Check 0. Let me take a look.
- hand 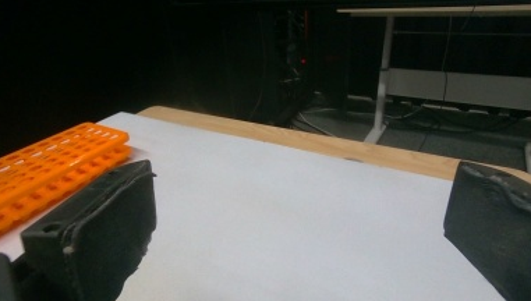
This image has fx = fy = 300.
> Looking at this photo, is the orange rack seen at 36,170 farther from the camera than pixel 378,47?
nope
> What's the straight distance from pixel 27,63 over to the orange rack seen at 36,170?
83.5 cm
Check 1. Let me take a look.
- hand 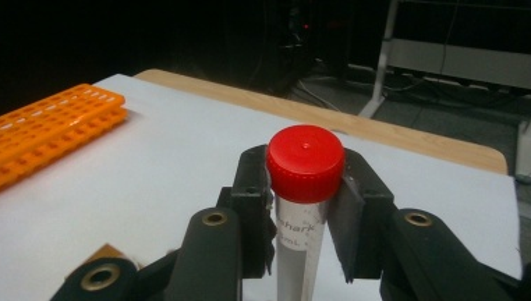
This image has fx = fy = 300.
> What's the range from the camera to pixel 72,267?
31.4 cm
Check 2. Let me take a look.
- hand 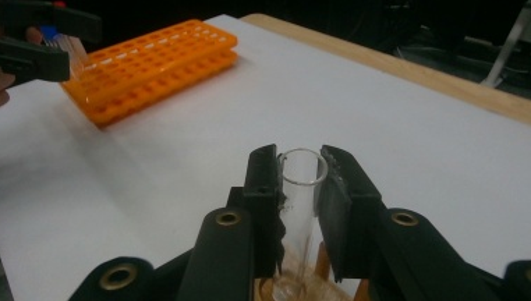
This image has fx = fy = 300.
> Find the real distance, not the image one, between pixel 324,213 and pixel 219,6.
149.6 cm
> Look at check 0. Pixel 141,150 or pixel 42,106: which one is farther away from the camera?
pixel 42,106
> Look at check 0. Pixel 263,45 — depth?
157.5 cm
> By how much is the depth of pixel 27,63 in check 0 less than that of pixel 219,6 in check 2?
37.8 cm
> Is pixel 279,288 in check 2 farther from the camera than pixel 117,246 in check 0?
yep
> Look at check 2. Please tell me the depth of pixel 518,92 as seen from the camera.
147.1 cm
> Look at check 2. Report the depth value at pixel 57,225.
28.3 cm
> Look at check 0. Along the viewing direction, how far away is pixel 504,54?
154.7 cm
